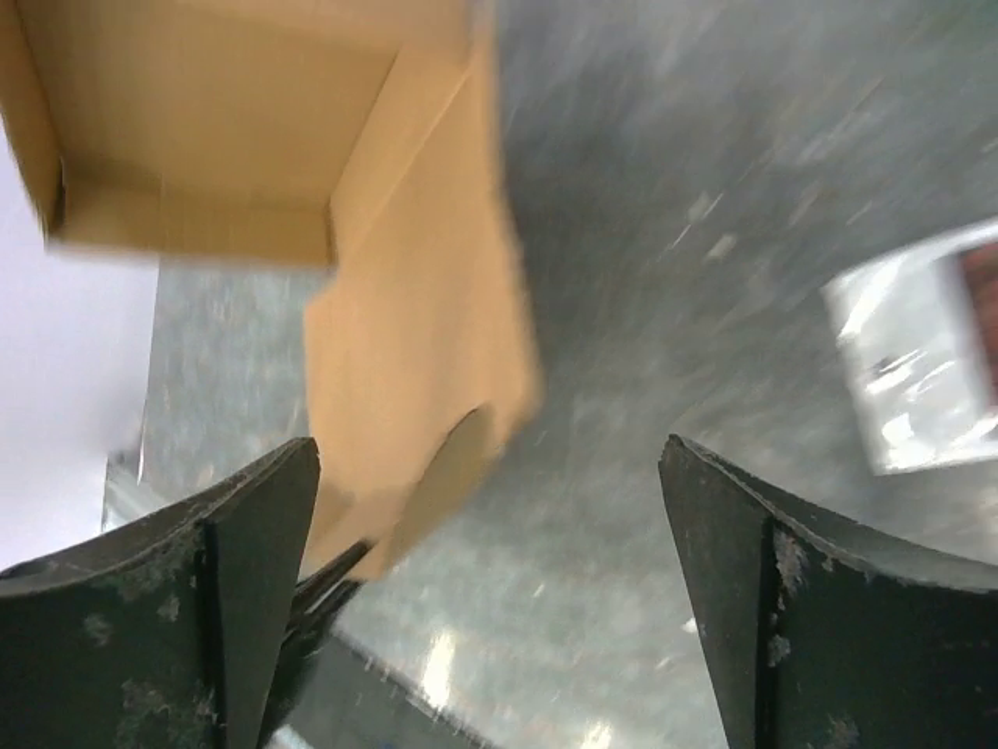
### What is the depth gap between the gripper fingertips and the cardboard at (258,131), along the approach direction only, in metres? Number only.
0.295

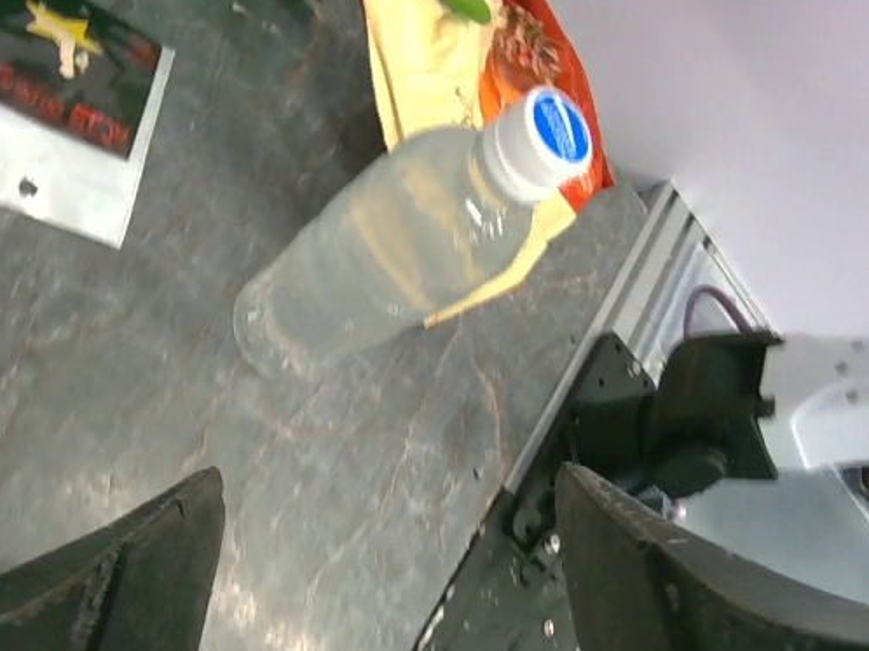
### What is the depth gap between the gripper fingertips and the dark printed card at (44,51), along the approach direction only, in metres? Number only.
0.261

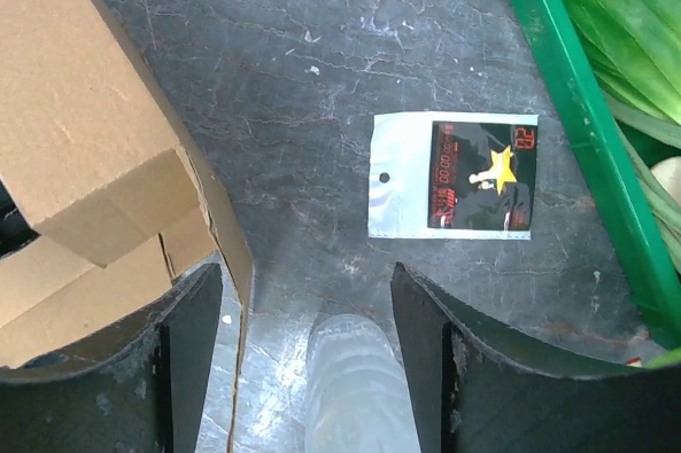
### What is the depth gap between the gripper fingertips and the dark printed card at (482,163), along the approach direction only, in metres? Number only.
0.162

